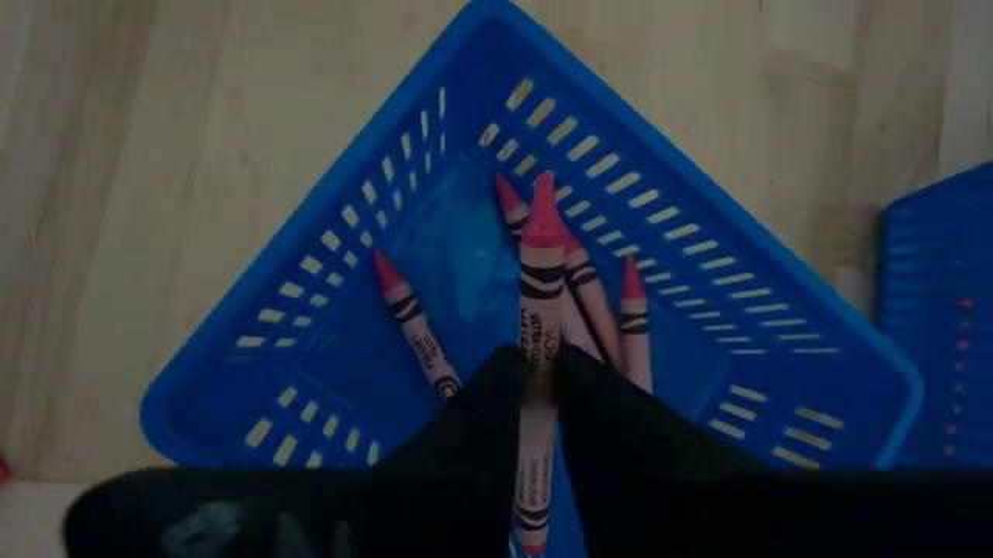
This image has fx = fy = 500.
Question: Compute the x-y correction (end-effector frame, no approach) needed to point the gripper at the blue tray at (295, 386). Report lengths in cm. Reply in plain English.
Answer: 6.6 cm to the left and 1.9 cm down, roughly.

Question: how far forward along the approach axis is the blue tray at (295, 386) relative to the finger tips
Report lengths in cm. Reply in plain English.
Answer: Looks like 2.3 cm.

